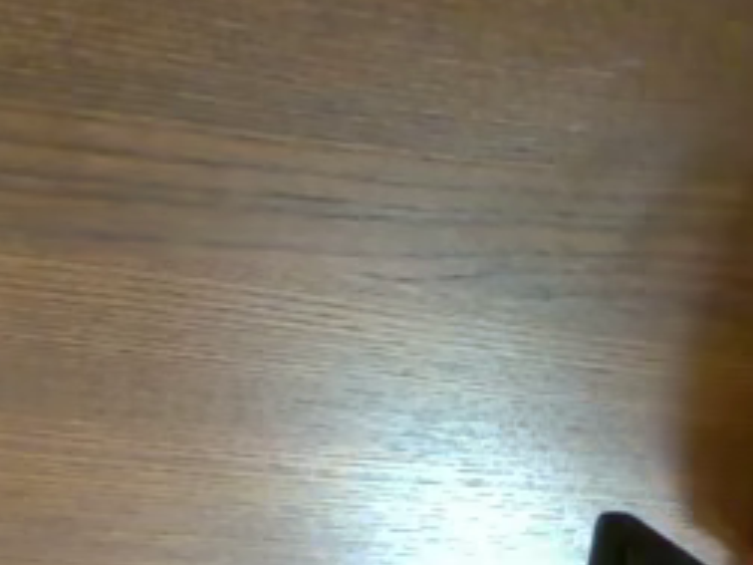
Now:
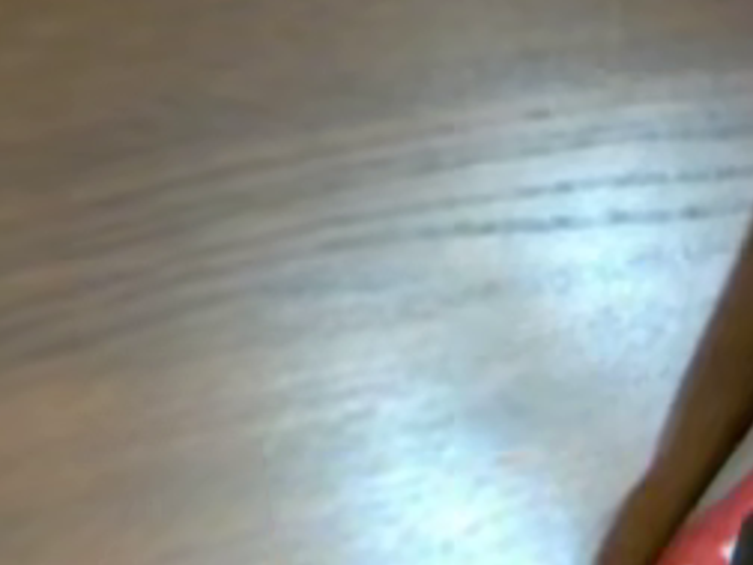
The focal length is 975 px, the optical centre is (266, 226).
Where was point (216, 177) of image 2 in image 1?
[675, 201]
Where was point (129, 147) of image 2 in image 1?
[632, 161]
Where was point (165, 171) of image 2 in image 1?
[645, 186]
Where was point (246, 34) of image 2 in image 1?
[738, 104]
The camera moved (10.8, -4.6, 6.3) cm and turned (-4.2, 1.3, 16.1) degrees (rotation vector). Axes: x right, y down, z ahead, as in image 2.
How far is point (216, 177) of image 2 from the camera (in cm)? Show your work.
In image 1: (675, 201)
Lens distortion: small
With the camera's turn undone = (675, 201) rotated by (4.2, -1.3, -16.1) degrees = (620, 21)
Parallax in x = 620 - 216 = 404 px
Pixels from centre = 620 - 266 = 354 px
Depth = (focal length * move right - pixels from centre * move ahead) / parallax = (975 * 10.8 - 354 * 6.3) / 404 = (10530 - 2230.2) / 404 = 8299.8 / 404 = 20.5 cm
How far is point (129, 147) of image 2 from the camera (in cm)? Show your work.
In image 1: (632, 161)
Lens distortion: small
With the camera's turn undone = (632, 161) rotated by (4.2, -1.3, -16.1) degrees = (569, -6)
Parallax in x = 569 - 129 = 440 px
Pixels from centre = 569 - 266 = 303 px
Depth = (focal length * move right - pixels from centre * move ahead) / parallax = (975 * 10.8 - 303 * 6.3) / 440 = (10530 - 1908.9) / 440 = 8621.1 / 440 = 19.6 cm
